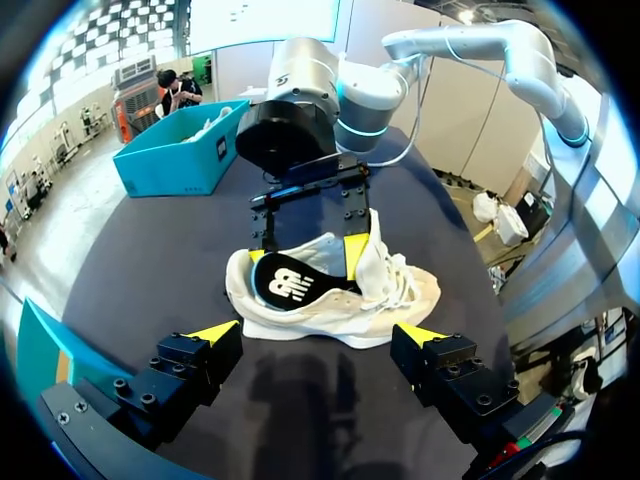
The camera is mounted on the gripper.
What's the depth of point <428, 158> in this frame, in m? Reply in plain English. Relative to the camera, point <428, 158> sits at a depth of 2.020 metres.
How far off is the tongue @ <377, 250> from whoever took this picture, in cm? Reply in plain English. The tongue @ <377, 250> sits 17.3 centimetres from the camera.
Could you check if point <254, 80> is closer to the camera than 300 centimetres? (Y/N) Y
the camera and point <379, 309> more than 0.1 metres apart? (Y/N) Y
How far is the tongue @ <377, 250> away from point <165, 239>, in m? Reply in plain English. The direct distance between the tongue @ <377, 250> and point <165, 239> works out to 0.396 metres.
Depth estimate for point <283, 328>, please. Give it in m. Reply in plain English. The camera sees point <283, 328> at a depth of 0.234 metres.
